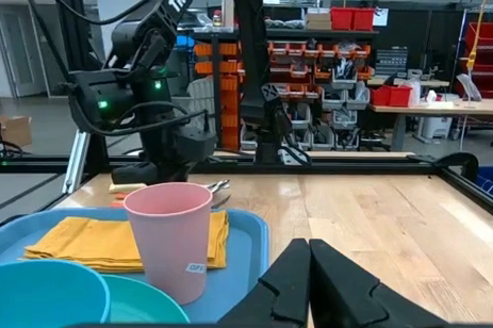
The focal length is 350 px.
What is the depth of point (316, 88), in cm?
205.6
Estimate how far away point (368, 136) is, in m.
2.523
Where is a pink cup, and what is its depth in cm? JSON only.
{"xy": [162, 249], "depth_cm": 30.1}
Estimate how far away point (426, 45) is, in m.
3.447
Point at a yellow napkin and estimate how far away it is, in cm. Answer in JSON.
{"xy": [94, 243], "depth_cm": 41.8}
